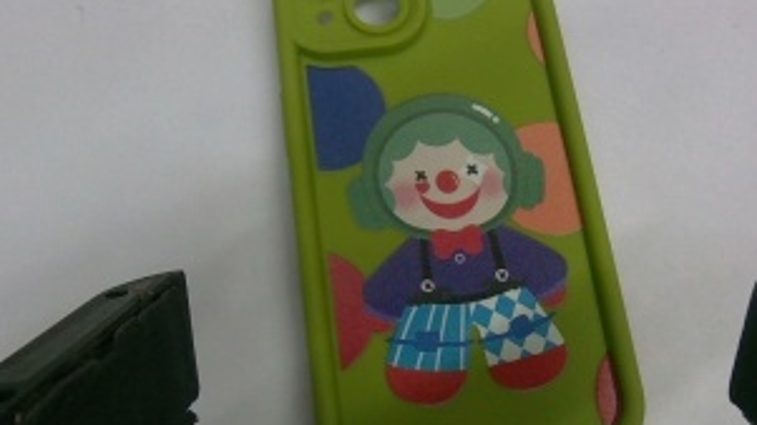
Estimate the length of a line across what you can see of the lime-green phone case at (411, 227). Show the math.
Real size: about 7.4 cm
Endpoints: (299, 240), (599, 207)
Size in pixels = sqrt((599 - 299)^2 + (240 - 207)^2) = 302 px
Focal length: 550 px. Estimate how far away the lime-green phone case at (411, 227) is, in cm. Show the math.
Depth = focal length * real size / size in pixels = 550 * 7.4 / 302 = 13.5 cm
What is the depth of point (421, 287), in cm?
13.0
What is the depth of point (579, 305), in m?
0.130
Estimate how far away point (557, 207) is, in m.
0.135
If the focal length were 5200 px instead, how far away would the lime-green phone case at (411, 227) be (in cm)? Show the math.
Depth = focal length * real size / size in pixels = 5200 * 7.4 / 302 = 127.4 cm
